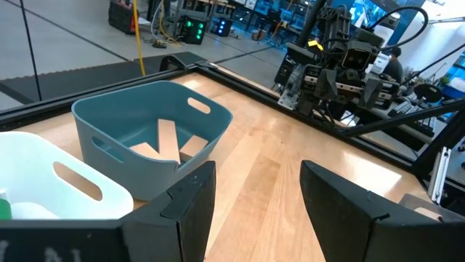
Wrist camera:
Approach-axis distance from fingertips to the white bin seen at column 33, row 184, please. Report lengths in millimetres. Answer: Close to 98 millimetres.
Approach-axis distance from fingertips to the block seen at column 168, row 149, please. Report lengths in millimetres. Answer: Close to 230 millimetres.
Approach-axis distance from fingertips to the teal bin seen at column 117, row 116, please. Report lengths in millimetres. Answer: Close to 232 millimetres.
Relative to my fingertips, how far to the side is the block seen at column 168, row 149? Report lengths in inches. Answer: Around 4.3 inches left.
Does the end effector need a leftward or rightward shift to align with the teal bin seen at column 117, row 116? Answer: For the teal bin seen at column 117, row 116, it's left.
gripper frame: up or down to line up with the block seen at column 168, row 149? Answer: In gripper coordinates, pointing straight at the block seen at column 168, row 149 requires the gripper to move down.
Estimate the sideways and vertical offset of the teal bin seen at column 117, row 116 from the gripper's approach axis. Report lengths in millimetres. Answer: It's 182 millimetres left and 37 millimetres down in the gripper's frame.
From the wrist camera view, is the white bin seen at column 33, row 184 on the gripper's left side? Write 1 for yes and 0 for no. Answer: 1
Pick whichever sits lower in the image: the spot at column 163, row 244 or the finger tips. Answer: In the image, the spot at column 163, row 244 appears lower than the finger tips.
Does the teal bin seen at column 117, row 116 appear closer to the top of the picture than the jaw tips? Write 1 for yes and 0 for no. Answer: 1.
